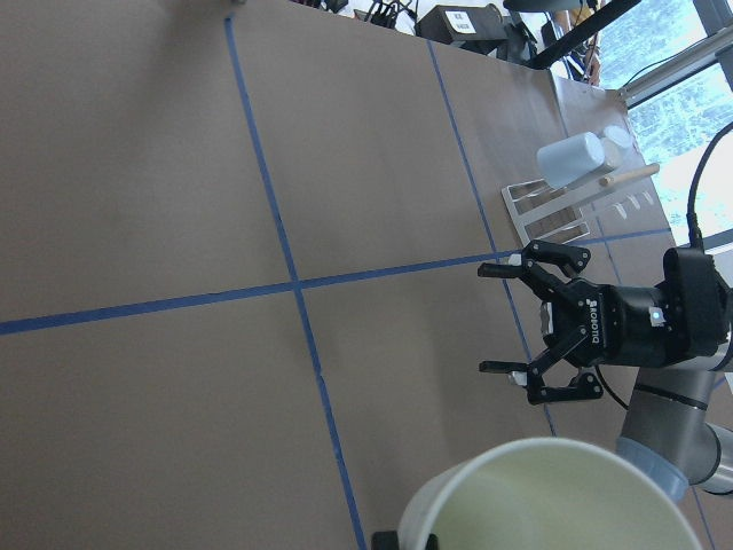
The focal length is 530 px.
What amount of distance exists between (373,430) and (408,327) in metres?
0.145

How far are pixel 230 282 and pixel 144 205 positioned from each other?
111 millimetres

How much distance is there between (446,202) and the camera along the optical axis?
0.824 metres

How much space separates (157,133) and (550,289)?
42.1 centimetres

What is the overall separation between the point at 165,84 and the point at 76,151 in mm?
133

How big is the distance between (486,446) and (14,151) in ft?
2.069

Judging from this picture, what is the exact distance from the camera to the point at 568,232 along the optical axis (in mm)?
1043

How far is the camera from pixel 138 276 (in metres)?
0.494

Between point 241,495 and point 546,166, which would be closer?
point 241,495

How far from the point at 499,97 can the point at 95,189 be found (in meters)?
0.786

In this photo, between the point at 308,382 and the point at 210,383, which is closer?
the point at 210,383

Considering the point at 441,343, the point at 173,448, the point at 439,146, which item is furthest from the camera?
the point at 439,146

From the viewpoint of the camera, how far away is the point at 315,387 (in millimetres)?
577

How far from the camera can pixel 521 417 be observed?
784 millimetres

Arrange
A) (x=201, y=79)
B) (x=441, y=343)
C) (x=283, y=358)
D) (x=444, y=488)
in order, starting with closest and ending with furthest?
(x=444, y=488)
(x=283, y=358)
(x=201, y=79)
(x=441, y=343)

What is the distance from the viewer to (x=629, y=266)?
1171mm

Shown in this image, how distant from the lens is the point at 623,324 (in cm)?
46.3

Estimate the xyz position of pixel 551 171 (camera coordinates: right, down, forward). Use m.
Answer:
(0.300, -0.174, 0.868)

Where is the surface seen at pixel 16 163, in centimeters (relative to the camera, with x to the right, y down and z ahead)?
(-30.2, -9.9, 45.7)

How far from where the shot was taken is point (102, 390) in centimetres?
44.7

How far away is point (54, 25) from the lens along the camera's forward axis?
51.4cm

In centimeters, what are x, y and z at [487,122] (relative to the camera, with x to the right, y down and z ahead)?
(21.9, -28.5, 97.2)
